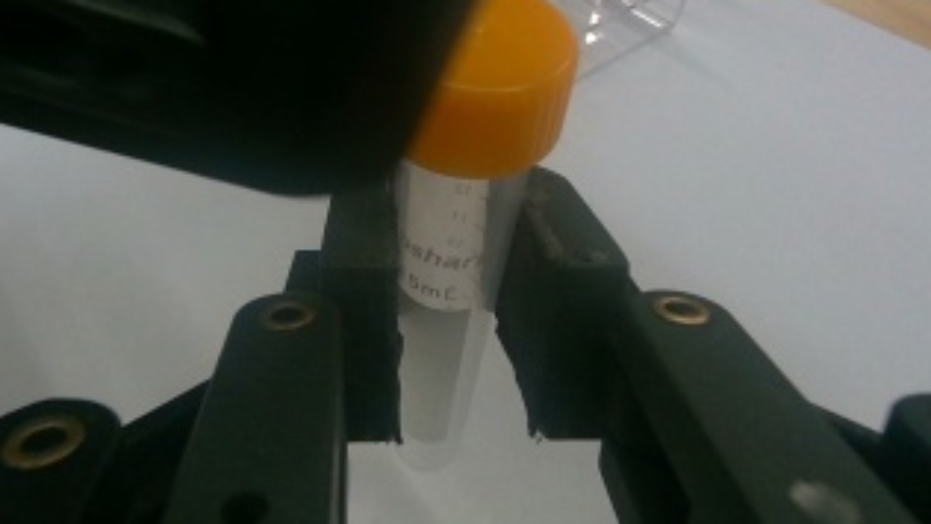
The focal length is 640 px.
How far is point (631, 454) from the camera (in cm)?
7.6
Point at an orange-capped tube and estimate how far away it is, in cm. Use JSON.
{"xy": [490, 128], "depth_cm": 6.5}
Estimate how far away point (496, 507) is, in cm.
16.9
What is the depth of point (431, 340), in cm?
9.7
